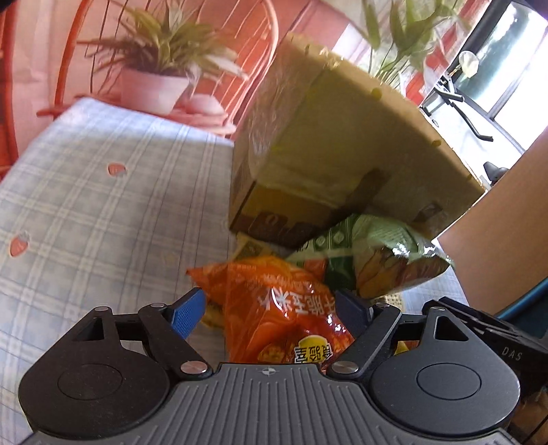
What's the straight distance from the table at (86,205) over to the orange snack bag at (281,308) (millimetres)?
239 millimeters

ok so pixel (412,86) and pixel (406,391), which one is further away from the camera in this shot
Pixel (412,86)

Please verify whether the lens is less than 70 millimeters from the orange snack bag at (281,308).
No

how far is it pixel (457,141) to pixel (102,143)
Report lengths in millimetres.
1634 millimeters

